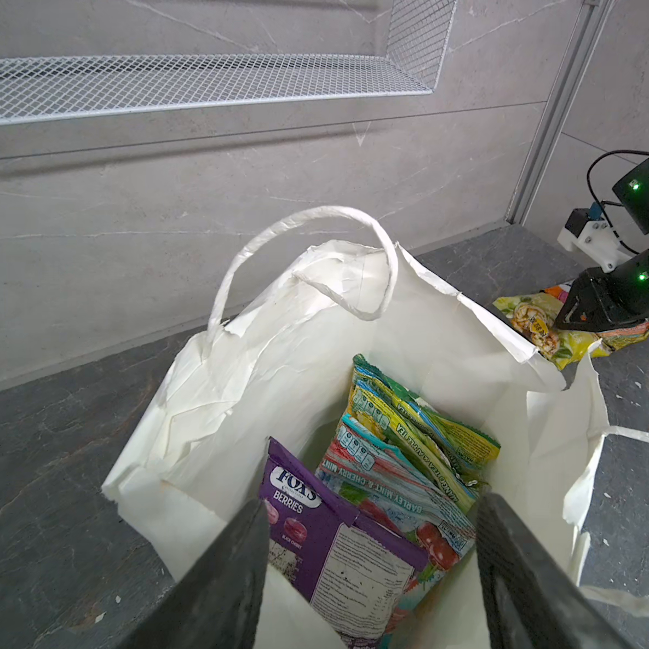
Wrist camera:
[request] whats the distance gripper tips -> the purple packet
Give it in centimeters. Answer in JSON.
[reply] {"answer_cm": 19}
